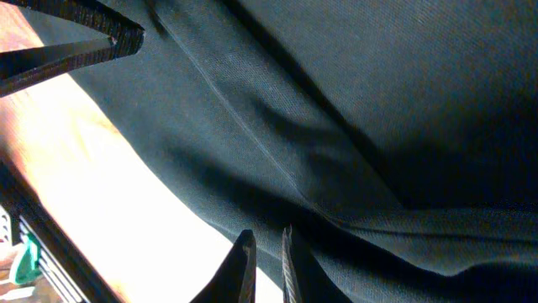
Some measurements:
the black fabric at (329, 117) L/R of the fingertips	right
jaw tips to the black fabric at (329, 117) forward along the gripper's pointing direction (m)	0.04
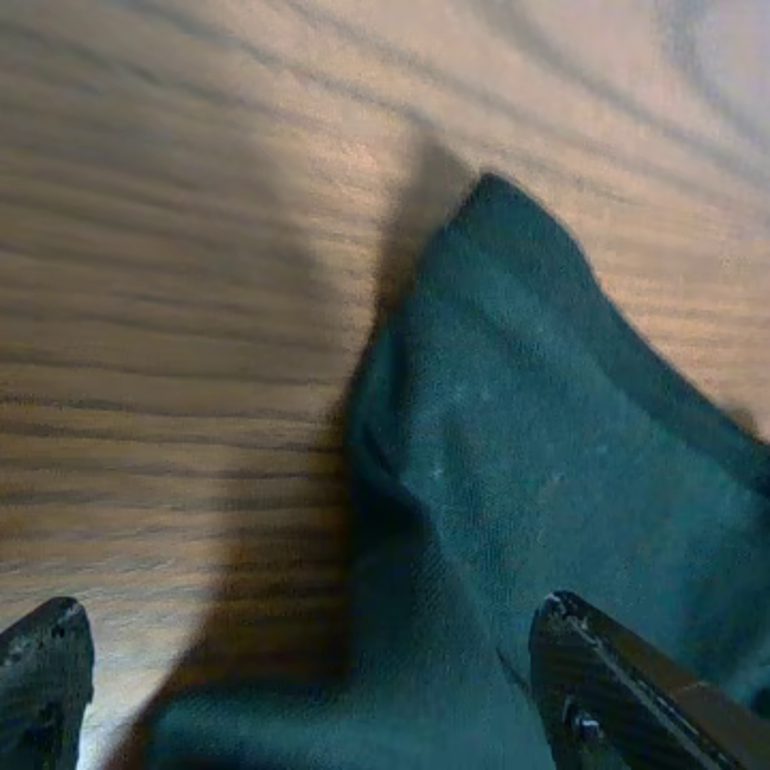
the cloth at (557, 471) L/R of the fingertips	right
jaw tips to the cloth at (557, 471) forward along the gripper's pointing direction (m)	0.07
